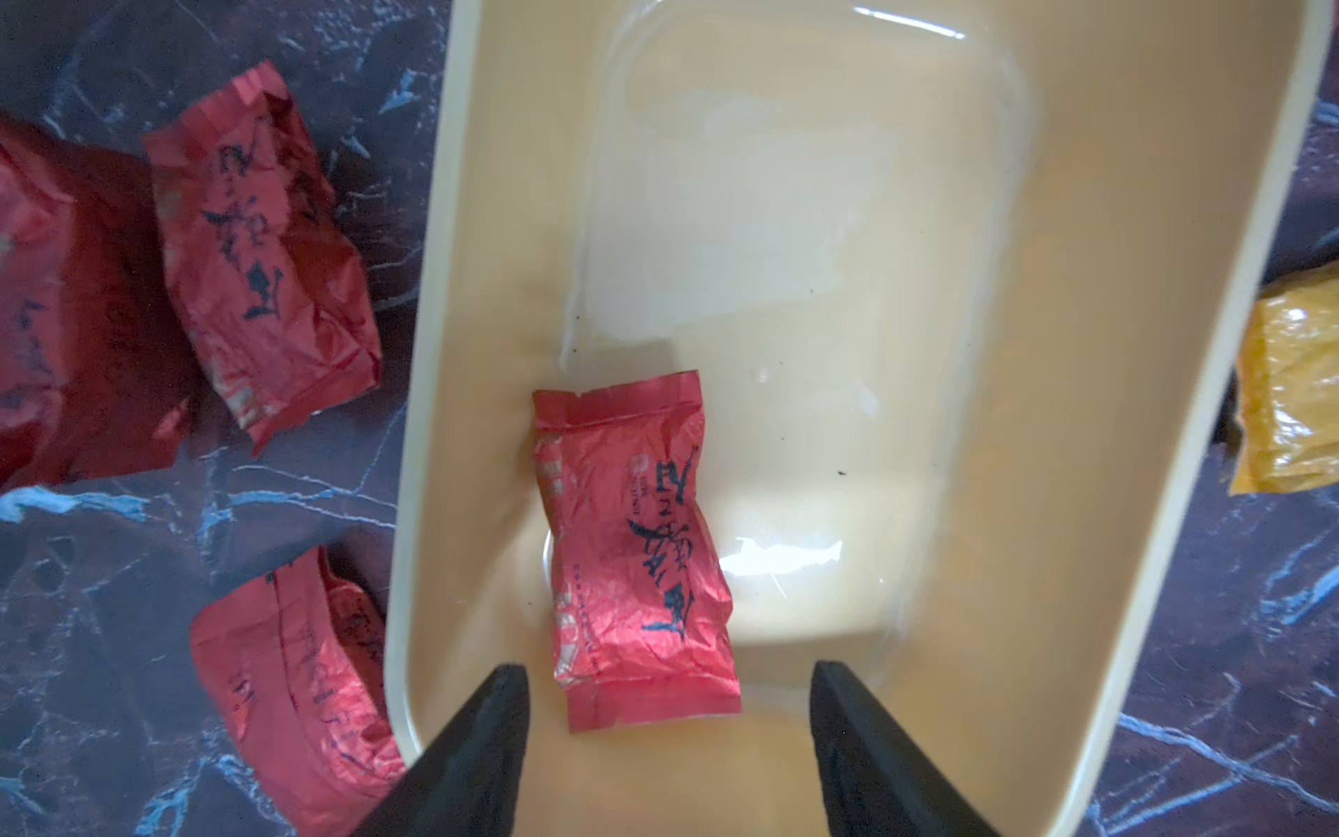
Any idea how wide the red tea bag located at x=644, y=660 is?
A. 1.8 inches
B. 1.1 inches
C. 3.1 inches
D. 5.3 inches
A
